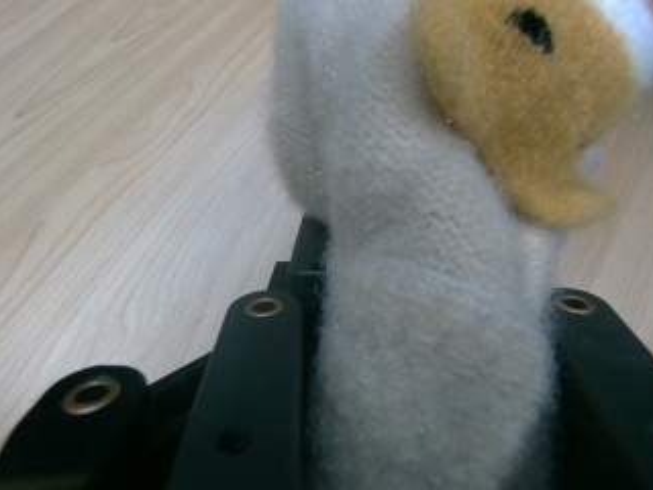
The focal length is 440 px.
### How much farther away does the spot at pixel (x=74, y=313) sit than the spot at pixel (x=582, y=468) in mm? Answer in a sentence.
How much farther the spot at pixel (x=74, y=313) is than the spot at pixel (x=582, y=468) from the camera: 176 millimetres.

### How much farther away does the spot at pixel (x=84, y=201) sit than the spot at pixel (x=574, y=427) in mm? Answer in a sentence.
How much farther the spot at pixel (x=84, y=201) is than the spot at pixel (x=574, y=427) from the camera: 196 millimetres.

### How much farther away does the spot at pixel (x=152, y=272) sit than the spot at pixel (x=564, y=50) in mm? Answer in a sentence.
How much farther the spot at pixel (x=152, y=272) is than the spot at pixel (x=564, y=50) from the camera: 175 millimetres.

### Depth reading at the plush at (x=431, y=205) in mm? Answer in a sentence.
In camera coordinates, the plush at (x=431, y=205) has a depth of 66 millimetres.

### Please report the distance between the lens and the spot at pixel (x=111, y=399). In mm, please. Answer in a sentence.
The spot at pixel (x=111, y=399) sits 64 millimetres from the camera.

### How much is the distance from the spot at pixel (x=582, y=468) to the spot at pixel (x=84, y=201) in mm? Answer in a sentence.
The spot at pixel (x=582, y=468) and the spot at pixel (x=84, y=201) sit about 267 millimetres from each other.

### What's the as-the-crow-flies distance from the spot at pixel (x=564, y=50) to the plush at (x=431, y=205) in mm? Answer in a sentence.
The distance separating the spot at pixel (x=564, y=50) and the plush at (x=431, y=205) is roughly 34 millimetres.

